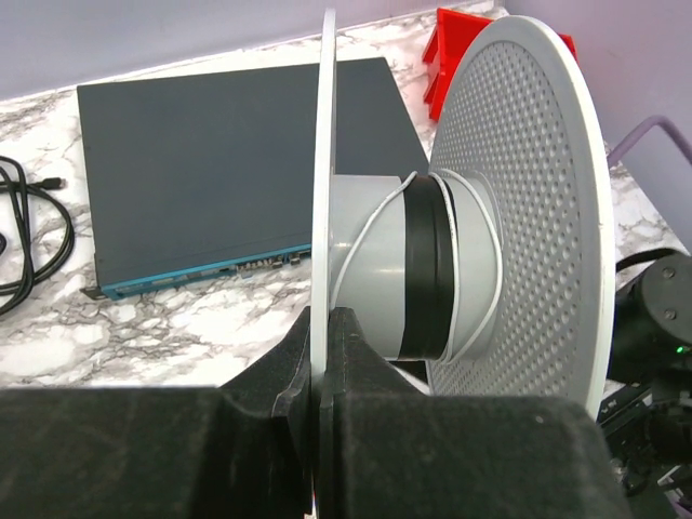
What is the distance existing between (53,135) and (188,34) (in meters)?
0.239

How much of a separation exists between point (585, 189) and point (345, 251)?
3.04 inches

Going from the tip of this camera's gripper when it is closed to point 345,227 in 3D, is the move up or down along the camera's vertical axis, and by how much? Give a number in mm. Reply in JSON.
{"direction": "up", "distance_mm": 32}

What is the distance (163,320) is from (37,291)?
149 mm

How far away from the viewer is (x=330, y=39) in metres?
0.112

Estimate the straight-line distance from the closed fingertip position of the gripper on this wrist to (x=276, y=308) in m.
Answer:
0.398

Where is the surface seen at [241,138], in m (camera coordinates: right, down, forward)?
(-0.144, -0.169, 0.566)

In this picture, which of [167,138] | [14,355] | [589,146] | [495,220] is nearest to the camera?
[589,146]

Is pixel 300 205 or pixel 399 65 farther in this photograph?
pixel 399 65

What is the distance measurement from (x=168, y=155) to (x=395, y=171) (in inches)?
11.83

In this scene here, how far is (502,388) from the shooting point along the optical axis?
0.468ft

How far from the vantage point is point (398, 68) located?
0.721 metres

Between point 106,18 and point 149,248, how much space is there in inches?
12.59

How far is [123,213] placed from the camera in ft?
1.640

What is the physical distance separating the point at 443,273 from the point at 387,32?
730 mm

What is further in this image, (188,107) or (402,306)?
(188,107)

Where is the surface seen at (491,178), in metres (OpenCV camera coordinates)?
(0.052, -0.031, 0.155)

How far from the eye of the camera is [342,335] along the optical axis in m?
0.112

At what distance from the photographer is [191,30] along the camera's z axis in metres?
0.619

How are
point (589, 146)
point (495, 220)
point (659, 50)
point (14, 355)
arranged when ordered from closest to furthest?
1. point (589, 146)
2. point (495, 220)
3. point (14, 355)
4. point (659, 50)

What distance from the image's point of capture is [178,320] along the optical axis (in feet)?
1.671

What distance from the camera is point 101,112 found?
543mm

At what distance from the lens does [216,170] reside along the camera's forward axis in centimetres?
54.3

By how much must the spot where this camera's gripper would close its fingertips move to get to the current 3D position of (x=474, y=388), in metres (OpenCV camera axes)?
(0.055, 0.030, 0.015)

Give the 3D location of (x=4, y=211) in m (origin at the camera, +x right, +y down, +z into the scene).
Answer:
(-0.425, -0.066, 0.516)

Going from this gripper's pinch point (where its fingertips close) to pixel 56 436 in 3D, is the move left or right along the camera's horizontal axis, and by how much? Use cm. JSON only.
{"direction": "left", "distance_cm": 1.6}

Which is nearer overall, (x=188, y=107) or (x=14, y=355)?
(x=14, y=355)
